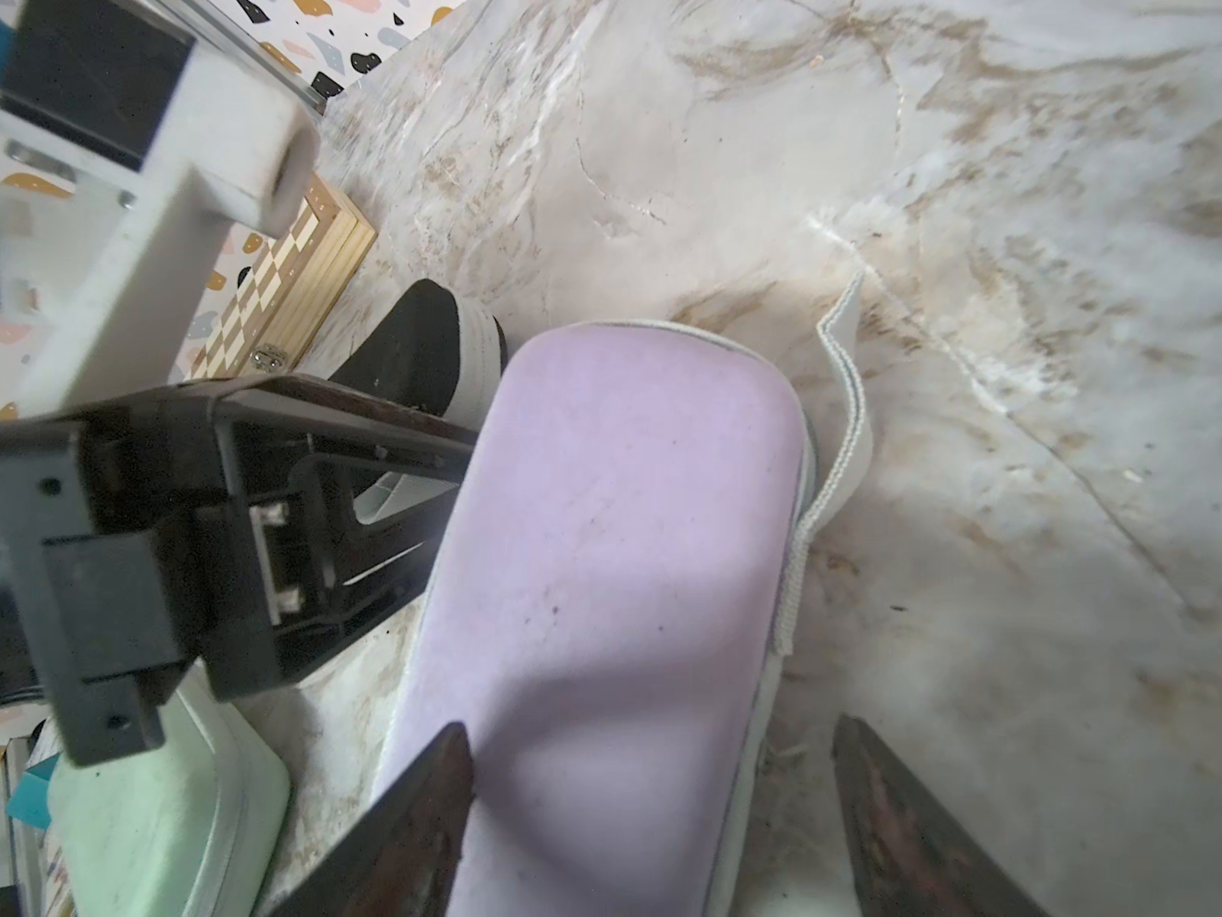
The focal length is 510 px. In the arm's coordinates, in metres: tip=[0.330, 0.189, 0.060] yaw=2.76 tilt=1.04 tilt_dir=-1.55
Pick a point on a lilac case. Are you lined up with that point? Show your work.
Lilac case: pixel (606, 638)
Spot straight below the gripper: (656, 748)
Error right in the picture ~ -0.007 m
Error up in the picture ~ 0.018 m
Picture right, in the arm's axes = (cos(yaw), sin(yaw)) = (cos(2.76), sin(2.76)) = (-0.928, 0.372)
Picture up, in the arm's axes = (-sin(yaw), cos(yaw)) = (-0.372, -0.928)
Move = error right * picture right + error up * picture up = -0.007 * (-0.928, 0.372) + 0.018 * (-0.372, -0.928) = (0.000, -0.019) m
Target = tip + move = (0.330, 0.189) + (0.000, -0.019) = (0.330, 0.170) m
Distance to move = sqrt(0.000**2 + (-0.019)**2) = 0.019 m
Lined up (within 0.02 m)? 0.019 < 0.02, so yes
